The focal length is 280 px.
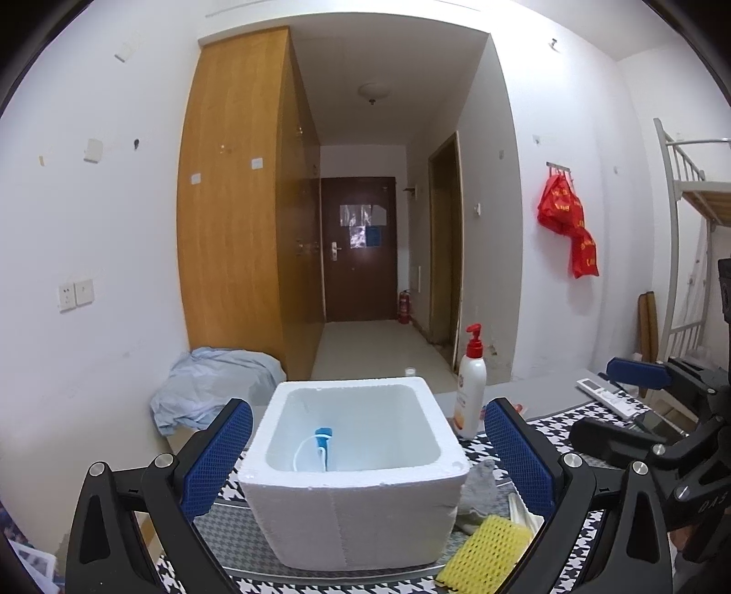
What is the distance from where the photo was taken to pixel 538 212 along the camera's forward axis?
3.975ft

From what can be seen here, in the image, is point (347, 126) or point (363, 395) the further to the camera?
point (347, 126)

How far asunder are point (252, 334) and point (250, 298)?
195 mm

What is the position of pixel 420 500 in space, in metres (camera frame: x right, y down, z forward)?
(0.040, 0.139, 0.180)

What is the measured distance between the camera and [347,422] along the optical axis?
33.4cm

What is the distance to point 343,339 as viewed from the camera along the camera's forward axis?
326.4 cm

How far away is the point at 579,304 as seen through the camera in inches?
55.16

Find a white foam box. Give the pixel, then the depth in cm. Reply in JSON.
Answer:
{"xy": [350, 480], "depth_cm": 17.8}

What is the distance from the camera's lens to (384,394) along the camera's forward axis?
0.327 meters

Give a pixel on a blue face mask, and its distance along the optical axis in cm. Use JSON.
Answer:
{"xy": [321, 439], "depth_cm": 29.8}

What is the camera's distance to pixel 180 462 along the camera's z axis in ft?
0.210

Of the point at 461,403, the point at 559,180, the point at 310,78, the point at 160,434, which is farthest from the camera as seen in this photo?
the point at 310,78

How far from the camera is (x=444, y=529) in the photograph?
0.197 meters

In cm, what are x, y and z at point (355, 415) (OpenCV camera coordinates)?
(-1.5, 12.0, 33.1)

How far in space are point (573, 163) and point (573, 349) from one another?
118.9 centimetres

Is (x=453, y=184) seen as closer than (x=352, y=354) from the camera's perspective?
Yes

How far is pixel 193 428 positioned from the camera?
92.4 centimetres

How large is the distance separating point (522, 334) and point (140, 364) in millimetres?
1932

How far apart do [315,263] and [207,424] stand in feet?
7.825
